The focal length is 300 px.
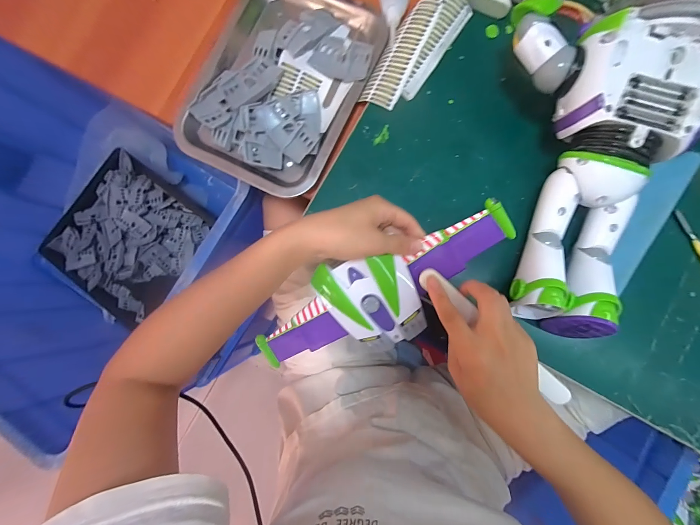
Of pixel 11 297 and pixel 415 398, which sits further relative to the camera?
pixel 11 297

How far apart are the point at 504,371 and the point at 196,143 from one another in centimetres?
40.4

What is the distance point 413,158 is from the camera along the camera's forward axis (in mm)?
338

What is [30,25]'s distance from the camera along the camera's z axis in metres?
0.389

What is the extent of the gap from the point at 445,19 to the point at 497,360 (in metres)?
0.362

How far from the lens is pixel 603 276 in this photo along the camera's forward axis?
0.899ft

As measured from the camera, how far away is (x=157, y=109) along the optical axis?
37.6cm

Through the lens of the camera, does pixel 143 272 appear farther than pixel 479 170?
Yes

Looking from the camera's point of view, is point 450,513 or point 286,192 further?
point 286,192

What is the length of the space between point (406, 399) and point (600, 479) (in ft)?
0.638

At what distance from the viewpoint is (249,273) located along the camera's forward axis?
0.241 meters

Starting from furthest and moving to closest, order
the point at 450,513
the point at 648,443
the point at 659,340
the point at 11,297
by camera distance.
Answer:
the point at 11,297, the point at 648,443, the point at 659,340, the point at 450,513

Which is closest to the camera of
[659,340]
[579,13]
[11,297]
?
[659,340]

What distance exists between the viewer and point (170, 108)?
375mm

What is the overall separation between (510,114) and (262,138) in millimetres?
281

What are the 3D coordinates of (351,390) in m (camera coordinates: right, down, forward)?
(0.003, 0.176, 0.412)

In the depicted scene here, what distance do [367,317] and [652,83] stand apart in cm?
30.5

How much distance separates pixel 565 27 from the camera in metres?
0.350

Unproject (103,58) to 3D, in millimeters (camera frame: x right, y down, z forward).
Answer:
(-310, -256, 377)

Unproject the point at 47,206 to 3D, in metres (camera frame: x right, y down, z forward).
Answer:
(-0.737, -0.135, 0.734)

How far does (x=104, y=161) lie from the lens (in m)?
0.722

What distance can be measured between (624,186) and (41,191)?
1069 mm

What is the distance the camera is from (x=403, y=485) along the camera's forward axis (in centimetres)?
23.3
